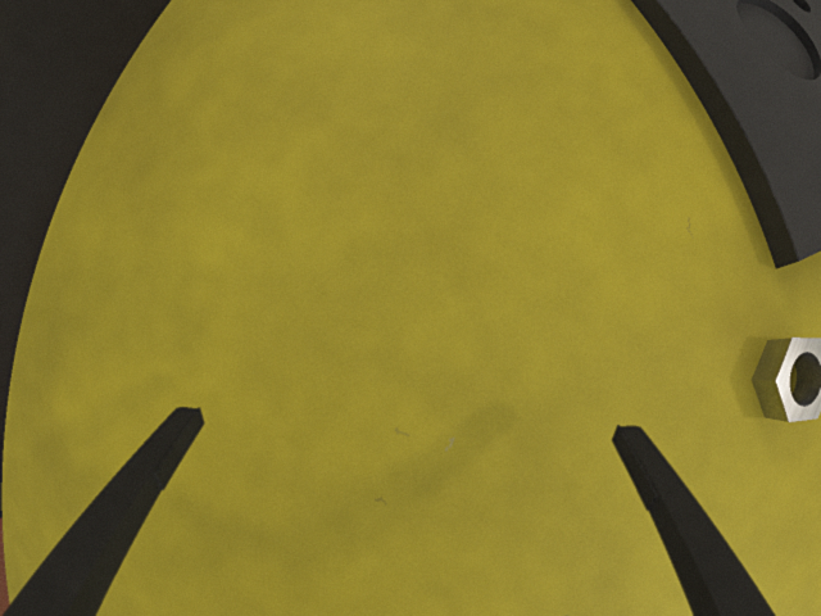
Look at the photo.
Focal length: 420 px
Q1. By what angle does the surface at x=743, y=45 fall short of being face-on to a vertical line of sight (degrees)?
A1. around 0 deg

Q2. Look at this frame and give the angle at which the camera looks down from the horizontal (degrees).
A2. around 80 deg

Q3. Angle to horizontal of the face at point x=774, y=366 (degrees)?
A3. around 89 deg

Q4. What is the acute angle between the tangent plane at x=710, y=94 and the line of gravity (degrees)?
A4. around 0 deg

